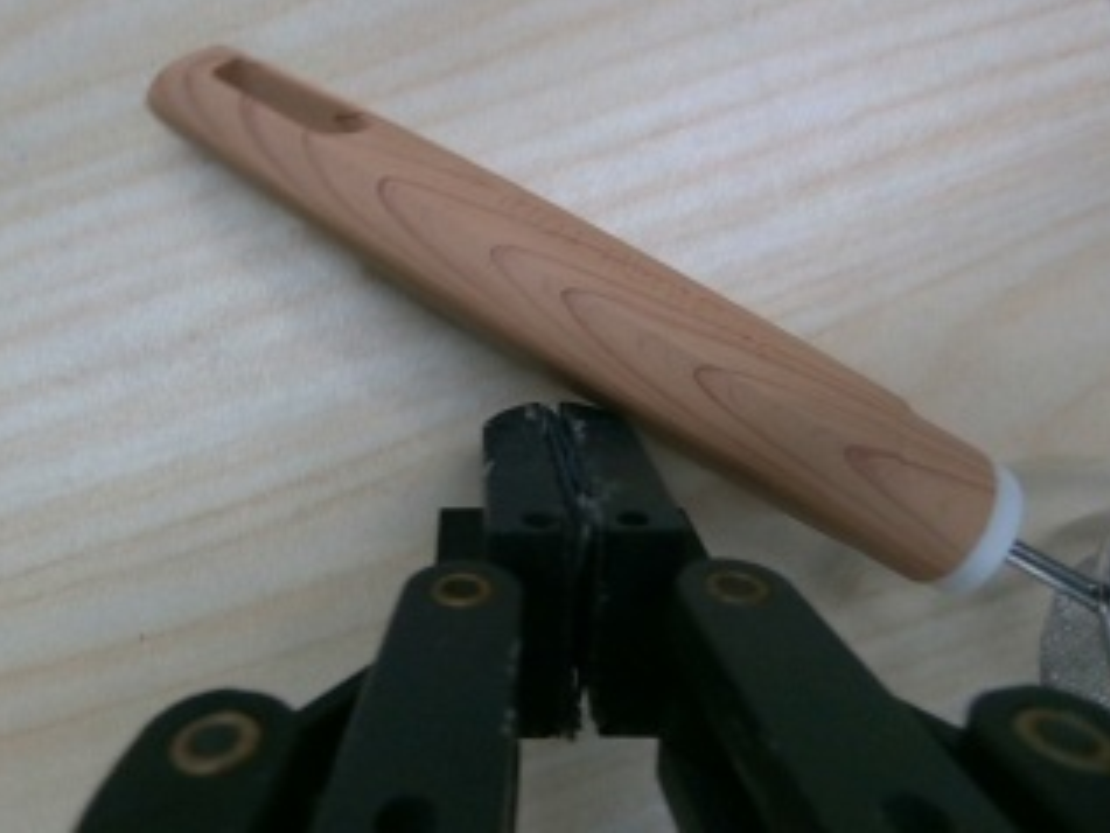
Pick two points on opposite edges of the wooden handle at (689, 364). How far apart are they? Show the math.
Physical size ≈ 13.6 cm
Opposite edges: (172, 64), (1004, 547)
Apparent size = √((1004 - 172)² + (547 - 64)²) = 962 px
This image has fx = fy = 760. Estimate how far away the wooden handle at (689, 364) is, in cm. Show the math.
Depth = focal length · physical size / apparent size = 760 · 13.6 / 962 = 10.7 cm
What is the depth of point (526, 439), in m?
0.093
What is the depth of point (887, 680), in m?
0.121
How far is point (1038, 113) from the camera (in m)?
0.125
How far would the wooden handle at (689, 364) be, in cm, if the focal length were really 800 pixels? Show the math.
Depth = focal length · physical size / apparent size = 800 · 13.6 / 962 = 11.3 cm
